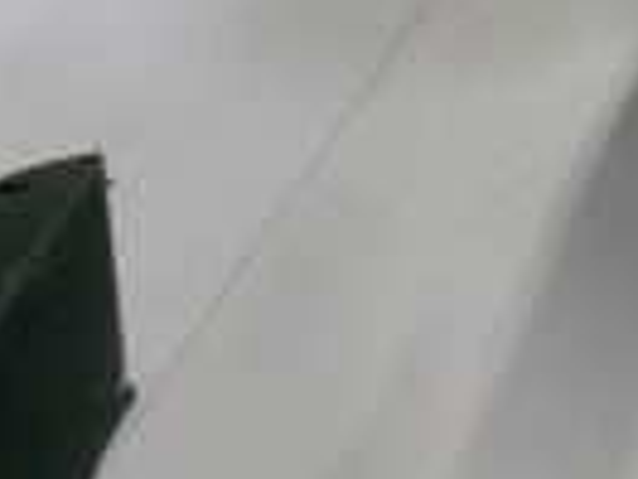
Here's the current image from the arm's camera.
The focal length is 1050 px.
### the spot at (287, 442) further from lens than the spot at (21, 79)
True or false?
False

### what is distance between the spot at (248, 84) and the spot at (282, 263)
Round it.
4 centimeters

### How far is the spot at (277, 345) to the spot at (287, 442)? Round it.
2 centimeters

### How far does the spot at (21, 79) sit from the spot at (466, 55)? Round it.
9 centimeters

